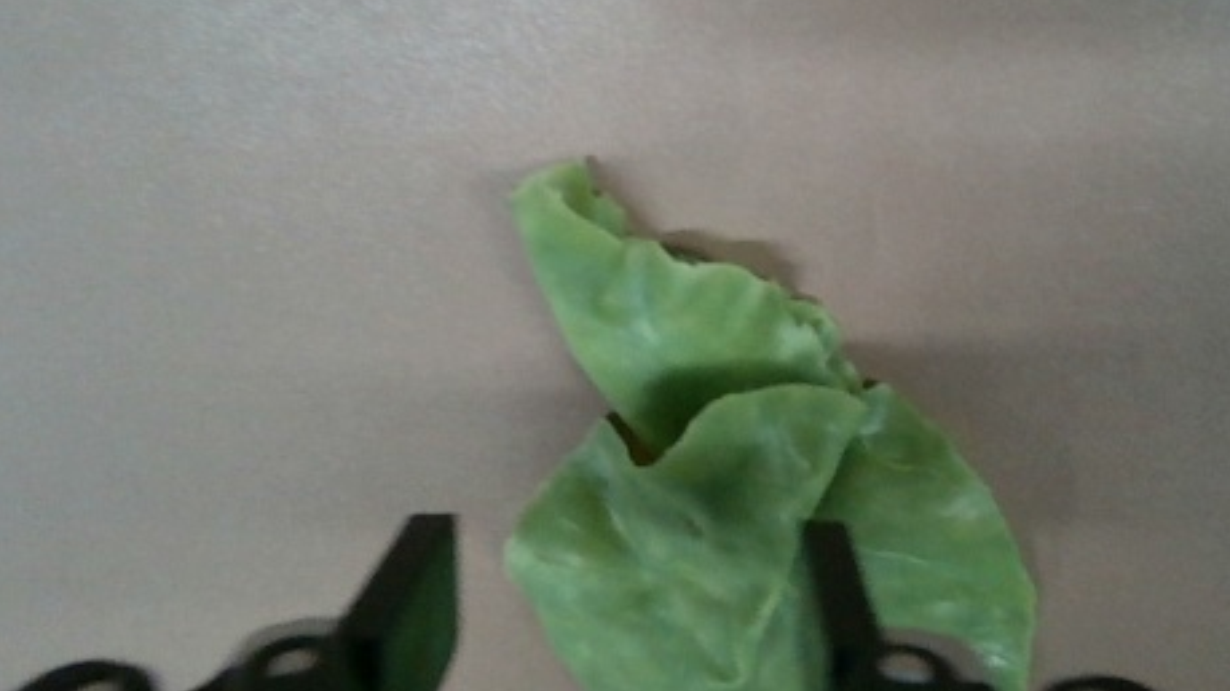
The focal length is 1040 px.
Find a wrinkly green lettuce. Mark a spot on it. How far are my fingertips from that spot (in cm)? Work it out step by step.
Where the fingertips would meet: pixel (626, 602), depth: about 16.4 cm
Wrinkly green lettuce: pixel (663, 579), depth: about 16.9 cm
Ahead = object depth - fingertip depth = 16.9 - 16.4 = 0.5 cm
Right of the fingertips: about 0.6 cm
Down from the fingertips: about -0.2 cm
Straight-line distance = sqrt(ahead^2 + right^2 + down^2) = sqrt(0.5^2 + 0.6^2 + (-0.2)^2) = 0.8 cm
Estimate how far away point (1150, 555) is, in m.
0.195
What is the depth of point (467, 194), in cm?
19.6
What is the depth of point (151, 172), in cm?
20.4
